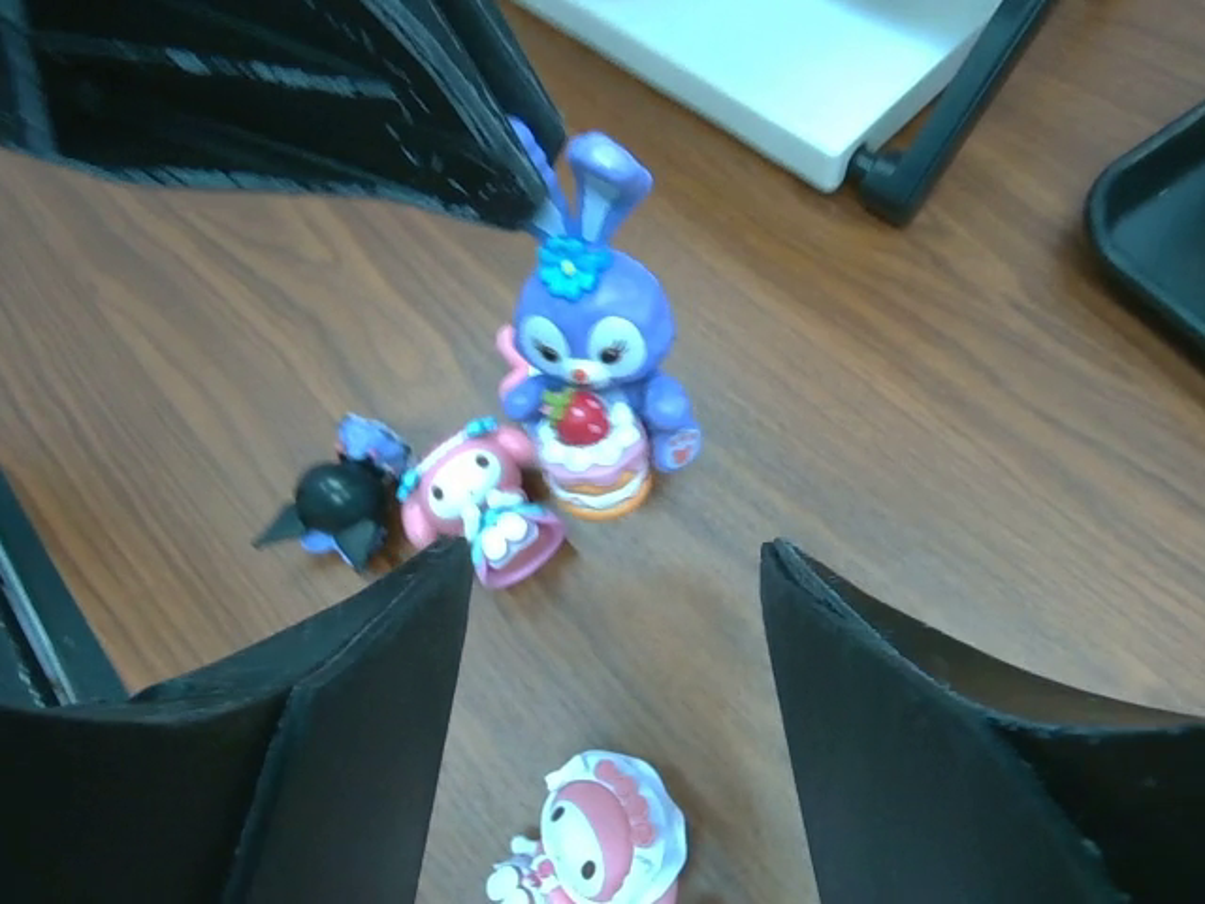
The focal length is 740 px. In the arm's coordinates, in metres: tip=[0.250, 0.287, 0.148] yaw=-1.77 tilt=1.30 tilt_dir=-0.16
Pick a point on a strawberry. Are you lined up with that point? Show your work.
Strawberry: at (578, 415)
Going straight down, the gripper lands at: (666, 661)
Offset right in the picture ≈ -0.008 m
Offset up in the picture ≈ 0.032 m
Picture right, in the arm's axes = (cos(yaw), sin(yaw)) = (cos(-1.77), sin(-1.77)) = (-0.198, -0.980)
Picture up, in the arm's axes = (-sin(yaw), cos(yaw)) = (0.980, -0.198)
Move = offset right × picture right + offset up × picture up = -0.008 × (-0.198, -0.980) + 0.032 × (0.980, -0.198) = (0.033, 0.002) m
New position = tip + move = (0.250, 0.287) + (0.033, 0.002) = (0.283, 0.289) m
Length of the move = √(0.033² + 0.002²) = 0.033 m
Lined up (within 0.02 m)? 0.033 ≥ 0.02, so no
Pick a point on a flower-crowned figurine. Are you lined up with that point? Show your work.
Flower-crowned figurine: at (588, 339)
Going straight down, the gripper lands at: (666, 661)
Offset right in the picture ≈ -0.004 m
Offset up in the picture ≈ 0.044 m
Picture right, in the arm's axes = (cos(yaw), sin(yaw)) = (cos(-1.77), sin(-1.77)) = (-0.198, -0.980)
Picture up, in the arm's axes = (-sin(yaw), cos(yaw)) = (0.980, -0.198)
Move = offset right × picture right + offset up × picture up = -0.004 × (-0.198, -0.980) + 0.044 × (0.980, -0.198) = (0.044, -0.005) m
New position = tip + move = (0.250, 0.287) + (0.044, -0.005) = (0.294, 0.282) m
Length of the move = √(0.044² + (-0.005)²) = 0.044 m
Lined up (within 0.02 m)? 0.044 ≥ 0.02, so no
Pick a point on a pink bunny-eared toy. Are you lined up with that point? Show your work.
Pink bunny-eared toy: at (465, 494)
Going straight down, the gripper lands at: (666, 661)
Offset right in the picture ≈ -0.068 m
Offset up in the picture ≈ 0.055 m
Picture right, in the arm's axes = (cos(yaw), sin(yaw)) = (cos(-1.77), sin(-1.77)) = (-0.198, -0.980)
Picture up, in the arm's axes = (-sin(yaw), cos(yaw)) = (0.980, -0.198)
Move = offset right × picture right + offset up × picture up = -0.068 × (-0.198, -0.980) + 0.055 × (0.980, -0.198) = (0.067, 0.056) m
New position = tip + move = (0.250, 0.287) + (0.067, 0.056) = (0.317, 0.343) m
Length of the move = √(0.067² + 0.056²) = 0.087 m
Lined up (within 0.02 m)? 0.087 ≥ 0.02, so no
